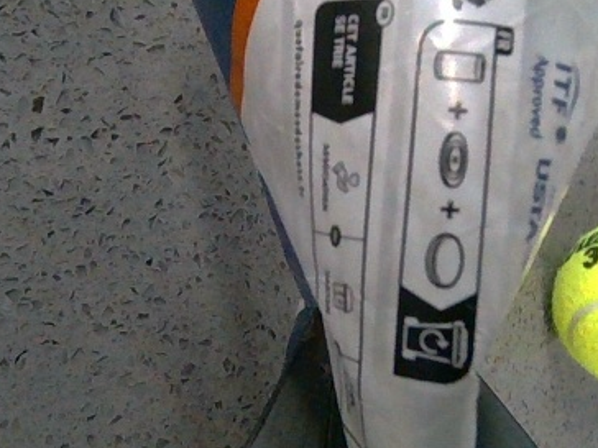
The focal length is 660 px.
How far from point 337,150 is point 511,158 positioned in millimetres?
15

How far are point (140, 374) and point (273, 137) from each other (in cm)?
9.1

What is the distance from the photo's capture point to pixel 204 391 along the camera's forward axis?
15.3cm

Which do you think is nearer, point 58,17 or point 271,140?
point 271,140

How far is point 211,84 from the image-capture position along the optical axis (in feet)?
0.499

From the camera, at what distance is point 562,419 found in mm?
275

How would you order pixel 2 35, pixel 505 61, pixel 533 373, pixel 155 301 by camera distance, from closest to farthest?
pixel 505 61, pixel 2 35, pixel 155 301, pixel 533 373

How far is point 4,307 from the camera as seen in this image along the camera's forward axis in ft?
0.400

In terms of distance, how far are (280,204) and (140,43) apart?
0.087 m

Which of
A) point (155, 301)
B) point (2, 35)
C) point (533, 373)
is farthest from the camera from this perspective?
point (533, 373)

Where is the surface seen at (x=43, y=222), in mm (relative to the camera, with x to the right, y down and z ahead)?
(-49, 0, 127)

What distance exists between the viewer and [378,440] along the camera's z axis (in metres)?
0.064

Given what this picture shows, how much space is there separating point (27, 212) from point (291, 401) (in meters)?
0.073

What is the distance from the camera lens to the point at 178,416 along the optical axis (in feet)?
0.487

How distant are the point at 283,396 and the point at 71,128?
0.256 ft

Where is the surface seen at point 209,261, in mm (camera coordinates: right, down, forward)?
(-21, 9, 153)

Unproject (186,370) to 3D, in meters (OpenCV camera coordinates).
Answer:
(-0.025, 0.033, 0.150)

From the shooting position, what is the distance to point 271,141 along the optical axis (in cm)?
6.7

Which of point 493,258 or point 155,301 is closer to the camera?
point 493,258

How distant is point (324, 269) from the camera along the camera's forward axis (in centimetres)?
6.3

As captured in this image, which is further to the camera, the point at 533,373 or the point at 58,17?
the point at 533,373

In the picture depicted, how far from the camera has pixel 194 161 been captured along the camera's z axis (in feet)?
0.491
